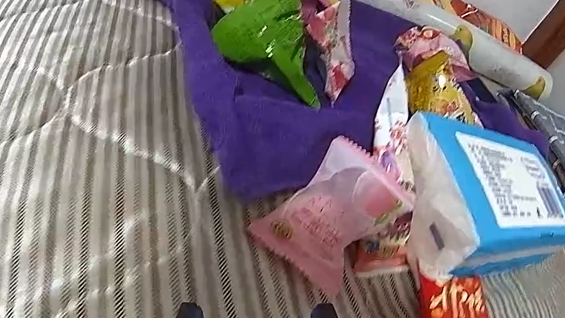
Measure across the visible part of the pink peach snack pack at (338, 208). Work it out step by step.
True size ≈ 6.5 cm
Edge pixels: (290, 261), (378, 164)
Size in the image = √((378 - 290)² + (261 - 164)²) = 131 px
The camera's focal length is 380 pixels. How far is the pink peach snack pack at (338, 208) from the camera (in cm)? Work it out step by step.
Distance from the camera = focal length · true size / size in the image = 380 · 6.5 / 131 = 18.9 cm
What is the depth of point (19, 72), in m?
0.196
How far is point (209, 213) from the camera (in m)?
0.186
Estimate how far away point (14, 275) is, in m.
0.136
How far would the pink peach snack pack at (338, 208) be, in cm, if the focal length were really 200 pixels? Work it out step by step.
Distance from the camera = focal length · true size / size in the image = 200 · 6.5 / 131 = 9.9 cm
